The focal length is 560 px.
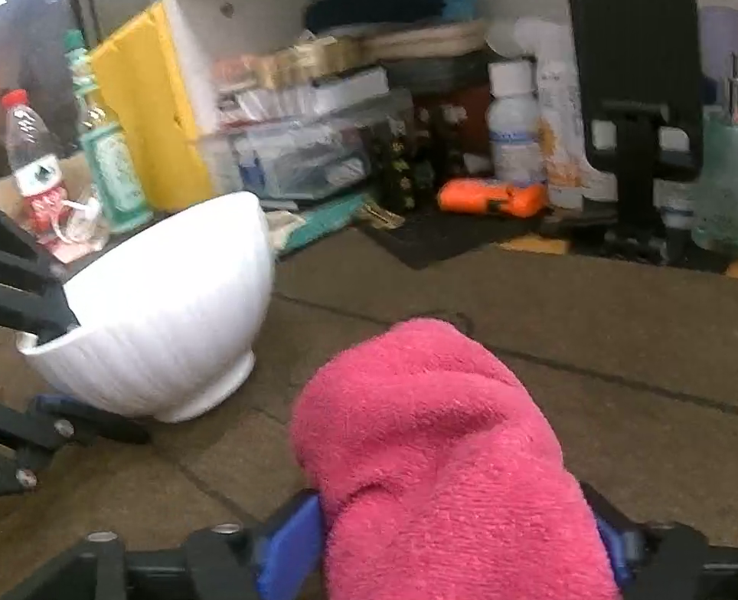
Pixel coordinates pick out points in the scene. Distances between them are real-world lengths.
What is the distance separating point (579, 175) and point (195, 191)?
0.36 m

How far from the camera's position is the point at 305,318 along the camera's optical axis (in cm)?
31.6

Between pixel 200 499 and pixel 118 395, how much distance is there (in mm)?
54

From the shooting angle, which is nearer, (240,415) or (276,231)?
(240,415)

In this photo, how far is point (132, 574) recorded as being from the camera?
0.08 metres

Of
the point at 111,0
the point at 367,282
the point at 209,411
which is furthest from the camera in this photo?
the point at 111,0

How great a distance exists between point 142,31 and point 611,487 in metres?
0.54

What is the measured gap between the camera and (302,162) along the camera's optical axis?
40.7 cm

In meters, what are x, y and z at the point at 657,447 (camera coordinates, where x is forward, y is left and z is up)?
(0.172, -0.095, -0.048)

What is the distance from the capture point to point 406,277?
333 mm

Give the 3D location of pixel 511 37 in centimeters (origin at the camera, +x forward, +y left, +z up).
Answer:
(36.7, -9.2, 18.5)

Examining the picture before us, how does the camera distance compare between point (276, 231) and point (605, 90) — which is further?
point (276, 231)

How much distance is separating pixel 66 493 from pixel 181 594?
18.6cm

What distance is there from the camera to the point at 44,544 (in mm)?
200

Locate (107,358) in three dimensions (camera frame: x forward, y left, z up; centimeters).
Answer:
(20.7, 10.1, -1.9)

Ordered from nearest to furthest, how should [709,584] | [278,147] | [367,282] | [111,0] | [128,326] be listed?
[709,584] < [128,326] < [367,282] < [278,147] < [111,0]

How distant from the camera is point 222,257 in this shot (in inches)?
8.96

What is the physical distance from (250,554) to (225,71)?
1.515 feet

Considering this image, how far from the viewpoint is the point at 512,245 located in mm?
341

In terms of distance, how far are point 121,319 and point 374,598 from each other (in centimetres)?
15.5

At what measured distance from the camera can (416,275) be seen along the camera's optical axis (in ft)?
1.08

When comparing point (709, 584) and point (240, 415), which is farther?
point (240, 415)

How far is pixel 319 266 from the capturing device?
376mm
